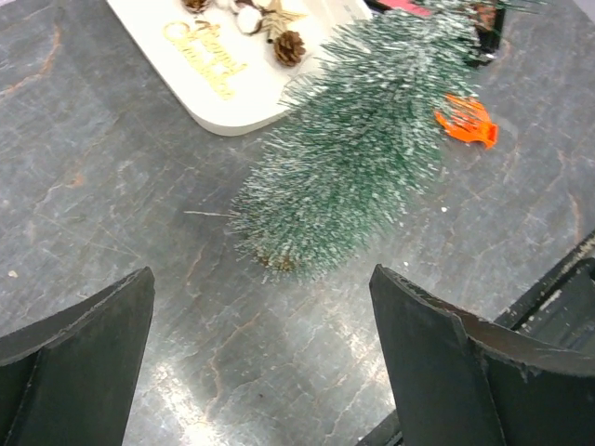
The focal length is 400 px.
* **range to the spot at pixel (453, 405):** 8.7 cm
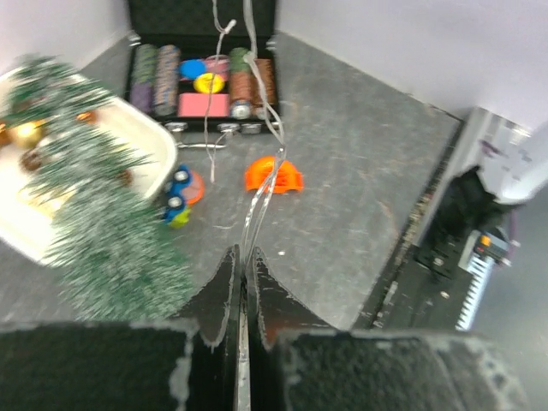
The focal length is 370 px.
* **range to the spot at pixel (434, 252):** 63.5 cm
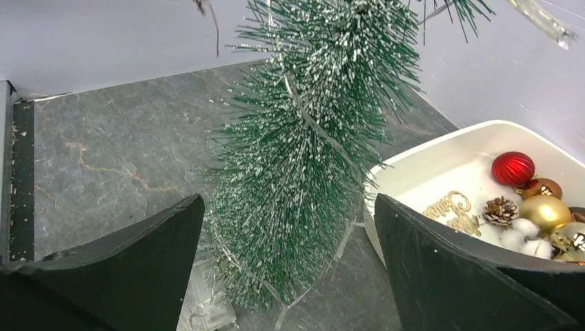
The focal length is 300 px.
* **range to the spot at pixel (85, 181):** 41.7 cm
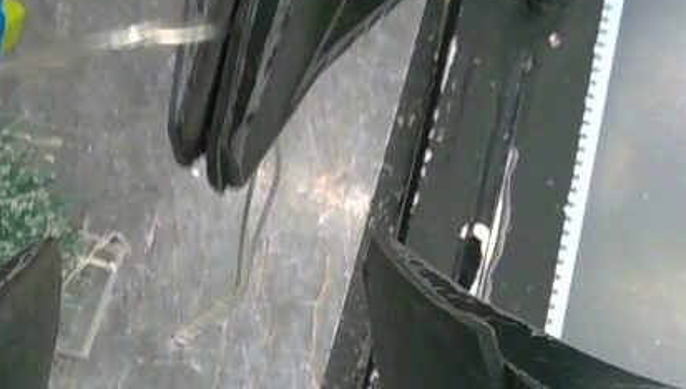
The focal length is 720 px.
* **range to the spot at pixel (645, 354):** 56.4 cm
